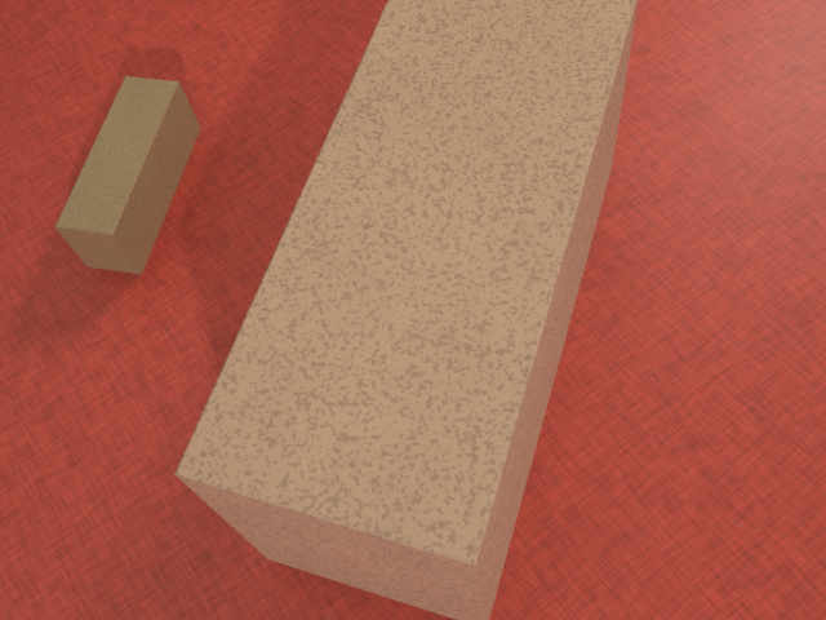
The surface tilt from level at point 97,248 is 90 degrees.
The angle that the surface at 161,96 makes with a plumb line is 89 degrees.
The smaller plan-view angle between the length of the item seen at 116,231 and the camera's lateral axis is 78 degrees.
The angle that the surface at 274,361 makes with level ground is 0 degrees.
